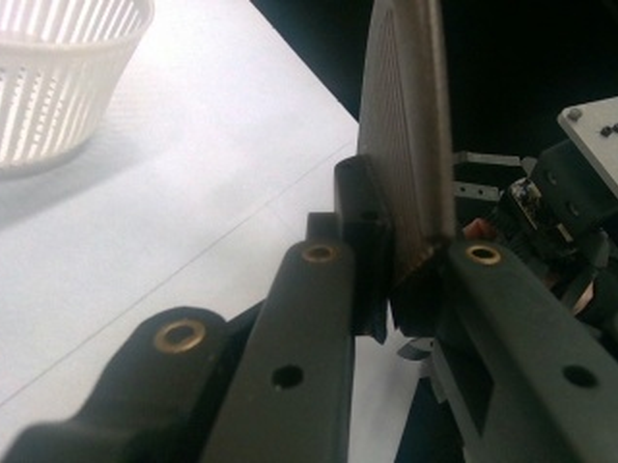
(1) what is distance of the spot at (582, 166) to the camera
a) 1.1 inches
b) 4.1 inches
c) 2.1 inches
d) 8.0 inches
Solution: d)
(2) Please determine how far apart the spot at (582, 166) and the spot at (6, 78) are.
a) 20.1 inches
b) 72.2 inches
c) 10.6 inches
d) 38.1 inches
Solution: c)
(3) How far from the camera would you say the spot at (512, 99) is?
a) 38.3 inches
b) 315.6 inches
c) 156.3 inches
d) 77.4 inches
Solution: a)
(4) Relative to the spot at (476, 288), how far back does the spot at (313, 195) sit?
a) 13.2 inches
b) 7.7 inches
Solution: a)
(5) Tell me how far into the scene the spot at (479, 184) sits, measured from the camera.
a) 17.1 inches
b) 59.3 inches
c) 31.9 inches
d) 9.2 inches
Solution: d)
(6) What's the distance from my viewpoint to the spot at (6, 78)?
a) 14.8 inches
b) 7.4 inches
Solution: b)
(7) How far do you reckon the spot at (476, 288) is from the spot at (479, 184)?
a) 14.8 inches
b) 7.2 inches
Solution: b)
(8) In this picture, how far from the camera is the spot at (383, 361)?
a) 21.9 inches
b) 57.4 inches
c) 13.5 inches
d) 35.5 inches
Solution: c)
